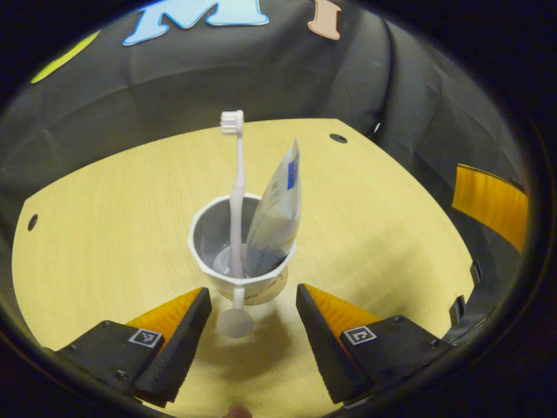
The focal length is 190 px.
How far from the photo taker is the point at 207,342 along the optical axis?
155 mm

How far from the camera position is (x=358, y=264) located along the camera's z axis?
0.843 feet

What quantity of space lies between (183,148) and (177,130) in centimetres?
12.2

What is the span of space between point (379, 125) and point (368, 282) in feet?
2.285

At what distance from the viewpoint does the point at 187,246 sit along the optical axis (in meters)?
0.234

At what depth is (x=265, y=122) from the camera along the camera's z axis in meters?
0.499

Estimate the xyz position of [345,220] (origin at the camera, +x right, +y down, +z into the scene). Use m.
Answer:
(0.117, 0.022, 0.308)

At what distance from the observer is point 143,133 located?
378 millimetres

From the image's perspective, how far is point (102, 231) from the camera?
21.4cm

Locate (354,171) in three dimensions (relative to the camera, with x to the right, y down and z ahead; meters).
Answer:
(0.181, -0.099, 0.405)

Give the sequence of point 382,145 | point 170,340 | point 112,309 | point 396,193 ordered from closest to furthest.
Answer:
1. point 170,340
2. point 112,309
3. point 396,193
4. point 382,145

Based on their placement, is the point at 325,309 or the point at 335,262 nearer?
the point at 325,309

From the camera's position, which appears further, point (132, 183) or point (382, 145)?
point (382, 145)

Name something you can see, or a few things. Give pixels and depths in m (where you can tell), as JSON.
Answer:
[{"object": "toothbrush", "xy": [236, 192]}, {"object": "coaster", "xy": [265, 297]}, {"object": "light wood worktop", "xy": [107, 232], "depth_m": 0.216}, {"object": "cup", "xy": [242, 256]}, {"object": "toothpaste", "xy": [275, 217]}]

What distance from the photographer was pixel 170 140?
40.0cm

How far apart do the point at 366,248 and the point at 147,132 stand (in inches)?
23.97

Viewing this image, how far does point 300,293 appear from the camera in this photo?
132 mm

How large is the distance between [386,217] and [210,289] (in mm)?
343
